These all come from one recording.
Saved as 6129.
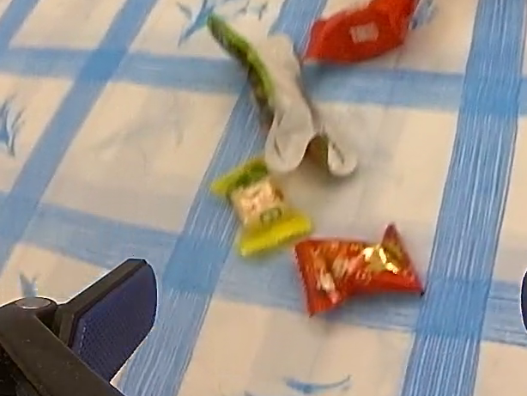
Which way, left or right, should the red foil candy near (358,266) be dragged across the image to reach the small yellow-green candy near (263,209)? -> left
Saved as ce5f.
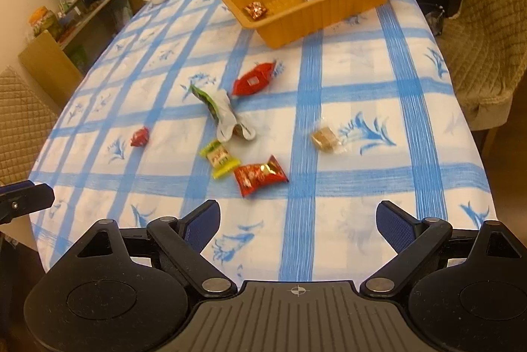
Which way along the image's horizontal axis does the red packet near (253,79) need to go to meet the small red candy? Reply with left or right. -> left
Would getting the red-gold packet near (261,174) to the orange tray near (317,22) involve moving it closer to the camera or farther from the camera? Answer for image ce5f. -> farther
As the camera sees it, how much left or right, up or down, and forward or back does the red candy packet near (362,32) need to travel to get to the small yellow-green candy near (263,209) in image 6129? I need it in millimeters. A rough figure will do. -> 46 left, 85 down, 50 back
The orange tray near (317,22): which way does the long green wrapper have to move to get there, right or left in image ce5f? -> right
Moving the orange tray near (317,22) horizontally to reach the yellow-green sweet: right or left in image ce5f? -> left
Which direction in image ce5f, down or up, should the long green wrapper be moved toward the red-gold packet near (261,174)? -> down
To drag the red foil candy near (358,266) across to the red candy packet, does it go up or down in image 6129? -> up
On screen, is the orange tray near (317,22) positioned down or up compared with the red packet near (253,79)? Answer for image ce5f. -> up
